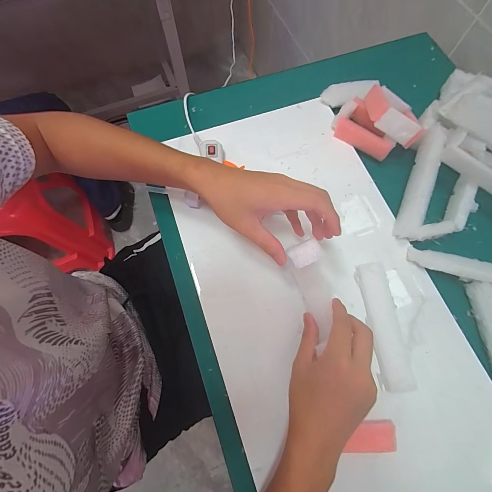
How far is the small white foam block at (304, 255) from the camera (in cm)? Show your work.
Endpoints: (291, 260), (320, 246)
Real span ≈ 3.2 cm
Span in the image = √((320 − 291)² + (260 − 246)²) = 32 px
Focal length ≈ 270 px
Distance from the camera = focal length × real span ÷ span in the image = 270 × 3.2 ÷ 32 = 27.0 cm
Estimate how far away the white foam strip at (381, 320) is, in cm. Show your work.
Endpoints: (367, 263), (400, 392)
Real span ≈ 16.4 cm
Span in the image = √((400 − 367)² + (392 − 263)²) = 133 px
Distance from the camera = focal length × real span ÷ span in the image = 270 × 16.4 ÷ 133 = 33.3 cm
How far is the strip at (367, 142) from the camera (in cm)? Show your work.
Endpoints: (335, 124), (389, 152)
Real span ≈ 9.5 cm
Span in the image = √((389 − 335)² + (152 − 124)²) = 61 px
Distance from the camera = focal length × real span ÷ span in the image = 270 × 9.5 ÷ 61 = 42.0 cm
